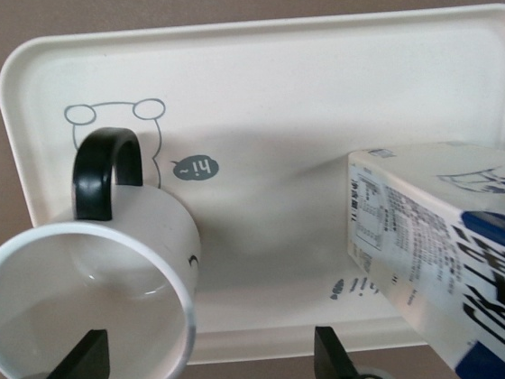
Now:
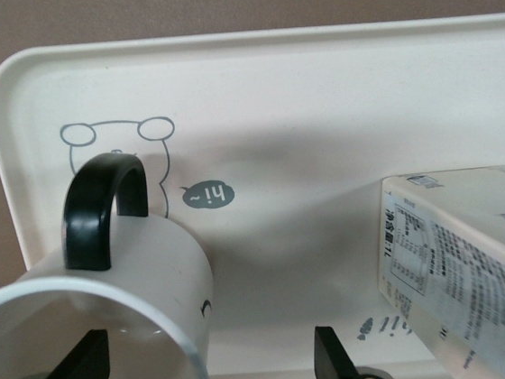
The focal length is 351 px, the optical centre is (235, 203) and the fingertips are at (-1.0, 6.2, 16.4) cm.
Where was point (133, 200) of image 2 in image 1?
[129, 170]
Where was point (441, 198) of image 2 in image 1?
[392, 165]
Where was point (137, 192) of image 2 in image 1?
[133, 163]
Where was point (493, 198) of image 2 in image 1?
[434, 164]
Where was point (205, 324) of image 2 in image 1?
[192, 272]
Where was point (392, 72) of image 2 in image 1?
[354, 59]
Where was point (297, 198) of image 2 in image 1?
[274, 171]
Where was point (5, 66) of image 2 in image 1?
[17, 53]
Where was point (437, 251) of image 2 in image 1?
[389, 210]
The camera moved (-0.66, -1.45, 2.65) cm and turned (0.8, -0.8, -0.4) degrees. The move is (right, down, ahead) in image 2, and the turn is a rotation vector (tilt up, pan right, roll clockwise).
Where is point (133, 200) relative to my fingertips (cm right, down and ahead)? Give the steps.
Same point in image 1: (129, 170)
Lens distortion: small
Corrected for the turn = (129, 170) rotated by (-0.8, 0.8, 0.4) degrees = (135, 174)
Shift in y = 174 - 200 = -26 px
Pixels from centre = 174 - 203 = -29 px
Depth = (focal length × move down - pixels from centre × move ahead) / shift = (351 × (-1.45) - (-29) × 2.65) / (-26) = (-508.95 - (-76.85)) / (-26) = -432.1 / (-26) = 16.6 cm
Right of the camera = (x - centre x) × depth / focal length = (133 - 235) × 16.6 / 351 = -4.8 cm
Down from the camera = (y - centre y) × depth / focal length = (200 - 203) × 16.6 / 351 = -0.1 cm
From the fingertips = (right, down, depth) - fingertips = (-4.8, -0.1, 16.6) - (-1.0, 6.2, 16.4) = (-3.8, -6.3, 0.2) cm
Between the fingers? no
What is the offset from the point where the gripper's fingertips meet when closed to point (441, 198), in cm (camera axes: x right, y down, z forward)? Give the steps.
Same point in image 1: (392, 165)
Lens distortion: small
Corrected for the turn = (392, 165) rotated by (-0.8, 0.8, 0.4) degrees = (398, 171)
Shift in x = 398 - 441 = -43 px
Pixels from centre = 398 - 235 = 163 px
Depth = (focal length × move right - pixels from centre × move ahead) / shift = (351 × (-0.66) - 163 × 2.65) / (-43) = (-231.66 - 431.95) / (-43) = -663.61 / (-43) = 15.4 cm
Right of the camera = (x - centre x) × depth / focal length = (441 - 235) × 15.4 / 351 = 9.0 cm
Down from the camera = (y - centre y) × depth / focal length = (198 - 203) × 15.4 / 351 = -0.2 cm
From the fingertips = (right, down, depth) - fingertips = (9.0, -0.2, 15.4) - (-1.0, 6.2, 16.4) = (10.0, -6.4, -1.0) cm
Between the fingers? no
